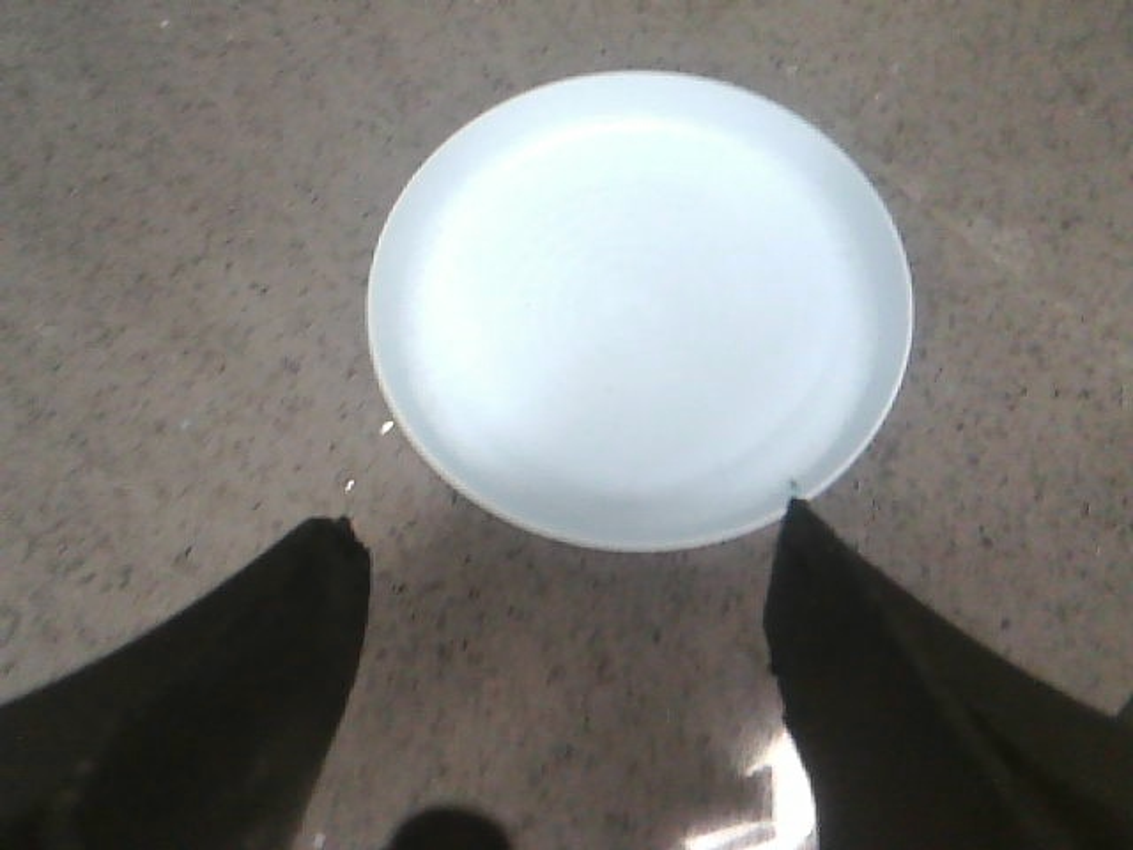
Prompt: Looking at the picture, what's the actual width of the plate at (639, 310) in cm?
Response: About 18 cm.

